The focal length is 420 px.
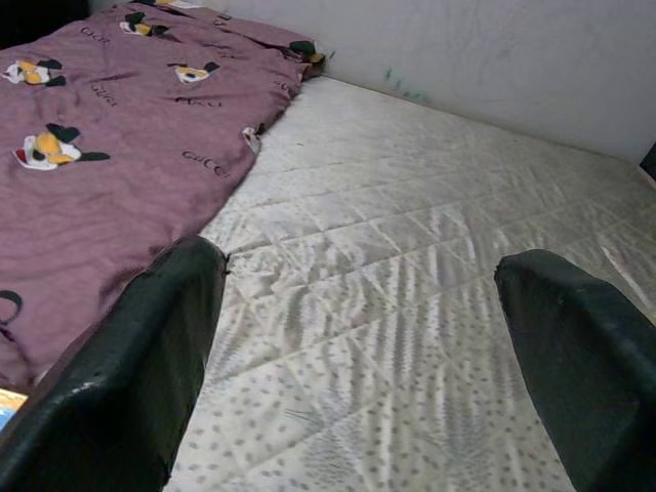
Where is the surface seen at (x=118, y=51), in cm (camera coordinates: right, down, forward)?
(-52.9, -48.2, 103.5)

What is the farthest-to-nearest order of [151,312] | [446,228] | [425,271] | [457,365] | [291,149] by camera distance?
[291,149]
[446,228]
[425,271]
[457,365]
[151,312]

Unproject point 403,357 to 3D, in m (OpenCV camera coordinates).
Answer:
(0.099, 0.151, 0.549)

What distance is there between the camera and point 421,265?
2.306 feet

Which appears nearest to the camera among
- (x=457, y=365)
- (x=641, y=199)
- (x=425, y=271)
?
(x=457, y=365)

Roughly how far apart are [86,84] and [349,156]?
0.591 meters

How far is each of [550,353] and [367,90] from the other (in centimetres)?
134.9

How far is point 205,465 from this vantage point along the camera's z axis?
40.0cm

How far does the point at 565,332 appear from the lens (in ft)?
0.244

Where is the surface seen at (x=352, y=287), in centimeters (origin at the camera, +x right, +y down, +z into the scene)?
(3.5, 6.7, 62.8)

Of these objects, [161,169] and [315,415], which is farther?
[161,169]

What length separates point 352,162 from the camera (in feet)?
3.044

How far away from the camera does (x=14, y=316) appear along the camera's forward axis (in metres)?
0.434

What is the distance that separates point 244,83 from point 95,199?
55.7 cm

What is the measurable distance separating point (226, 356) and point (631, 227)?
40.26 inches

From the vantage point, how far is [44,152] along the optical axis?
0.683 m

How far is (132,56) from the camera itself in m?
1.032

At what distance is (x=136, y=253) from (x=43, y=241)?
0.121 meters

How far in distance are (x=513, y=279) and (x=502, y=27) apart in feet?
4.488

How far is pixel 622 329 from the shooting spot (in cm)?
6.4

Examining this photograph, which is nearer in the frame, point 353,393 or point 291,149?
point 353,393

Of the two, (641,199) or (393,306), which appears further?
(641,199)

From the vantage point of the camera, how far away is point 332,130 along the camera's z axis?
103.8cm
